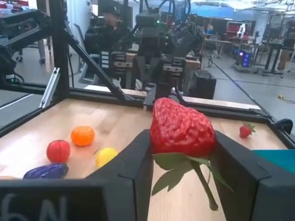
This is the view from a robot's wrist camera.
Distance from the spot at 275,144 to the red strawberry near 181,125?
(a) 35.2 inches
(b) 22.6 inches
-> (b) 22.6 inches
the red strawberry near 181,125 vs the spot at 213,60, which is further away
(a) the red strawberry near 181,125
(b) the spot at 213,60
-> (b) the spot at 213,60
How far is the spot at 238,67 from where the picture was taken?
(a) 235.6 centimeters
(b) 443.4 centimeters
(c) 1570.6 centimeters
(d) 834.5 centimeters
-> (b) 443.4 centimeters
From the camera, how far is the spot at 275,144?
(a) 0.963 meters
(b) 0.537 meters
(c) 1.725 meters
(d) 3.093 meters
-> (b) 0.537 meters
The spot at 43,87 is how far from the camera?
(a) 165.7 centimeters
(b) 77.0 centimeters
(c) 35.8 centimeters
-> (b) 77.0 centimeters
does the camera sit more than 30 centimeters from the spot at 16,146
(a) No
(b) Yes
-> (b) Yes
